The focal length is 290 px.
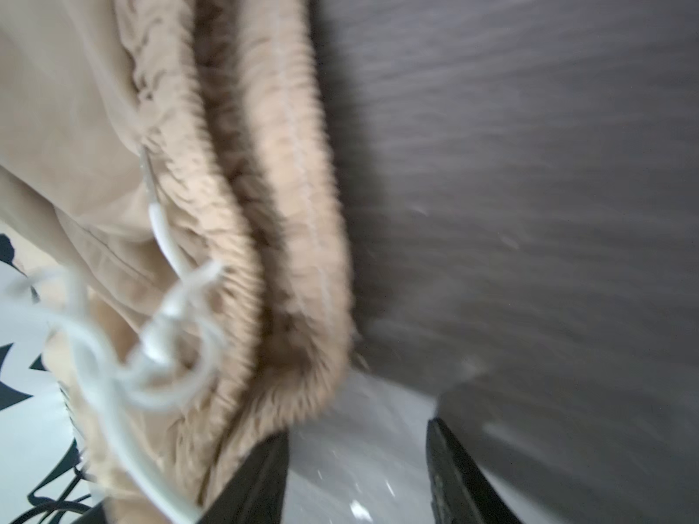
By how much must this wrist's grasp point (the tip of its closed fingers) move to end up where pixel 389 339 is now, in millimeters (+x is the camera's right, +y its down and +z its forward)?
(11, -27, 4)

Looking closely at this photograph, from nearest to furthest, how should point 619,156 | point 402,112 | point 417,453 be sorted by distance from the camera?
1. point 619,156
2. point 402,112
3. point 417,453

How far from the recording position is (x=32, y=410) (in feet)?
1.733

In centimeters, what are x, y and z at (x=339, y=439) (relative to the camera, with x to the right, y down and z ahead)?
(-0.4, 7.2, 12.6)

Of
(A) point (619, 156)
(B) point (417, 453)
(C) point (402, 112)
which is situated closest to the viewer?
(A) point (619, 156)

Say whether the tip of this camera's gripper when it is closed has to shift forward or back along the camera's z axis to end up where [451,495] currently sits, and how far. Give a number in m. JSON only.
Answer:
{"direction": "back", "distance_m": 0.023}

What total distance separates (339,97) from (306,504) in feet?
0.588

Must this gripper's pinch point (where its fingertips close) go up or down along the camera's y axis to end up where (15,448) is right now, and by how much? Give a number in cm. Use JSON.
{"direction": "down", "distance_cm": 24.6}

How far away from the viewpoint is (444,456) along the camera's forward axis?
0.244 feet

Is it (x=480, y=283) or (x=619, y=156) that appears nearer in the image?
(x=619, y=156)

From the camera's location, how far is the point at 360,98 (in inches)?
3.16

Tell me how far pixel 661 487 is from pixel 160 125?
161 mm

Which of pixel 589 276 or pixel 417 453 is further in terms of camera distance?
pixel 417 453

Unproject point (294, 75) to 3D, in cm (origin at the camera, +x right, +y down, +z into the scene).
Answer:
(-1.5, -4.7, 8.0)

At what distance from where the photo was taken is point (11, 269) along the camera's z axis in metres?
0.485

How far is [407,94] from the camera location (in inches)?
2.91

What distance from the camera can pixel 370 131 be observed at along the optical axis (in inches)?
3.21

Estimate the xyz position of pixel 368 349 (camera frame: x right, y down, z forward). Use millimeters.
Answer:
(7, 29, 104)

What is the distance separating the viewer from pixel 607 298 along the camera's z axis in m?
0.062

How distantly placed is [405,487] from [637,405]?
0.081 m

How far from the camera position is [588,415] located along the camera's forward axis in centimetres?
6.9

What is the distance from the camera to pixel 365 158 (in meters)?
0.085

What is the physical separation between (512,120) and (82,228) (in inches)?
8.47

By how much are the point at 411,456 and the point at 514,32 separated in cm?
12.0

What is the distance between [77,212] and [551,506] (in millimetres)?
236

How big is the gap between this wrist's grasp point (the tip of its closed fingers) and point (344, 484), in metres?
0.058

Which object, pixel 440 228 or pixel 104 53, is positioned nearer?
pixel 440 228
